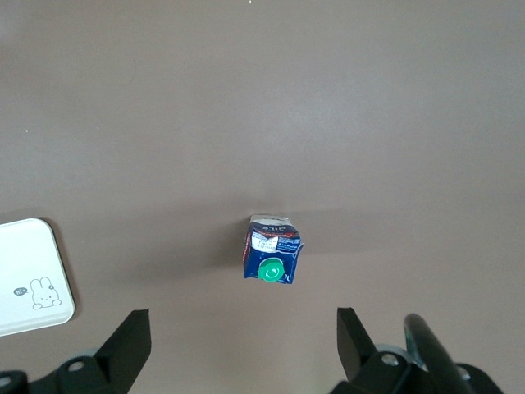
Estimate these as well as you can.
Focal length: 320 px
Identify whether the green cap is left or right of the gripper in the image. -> right
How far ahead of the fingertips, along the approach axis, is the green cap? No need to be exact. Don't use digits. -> twenty-four centimetres
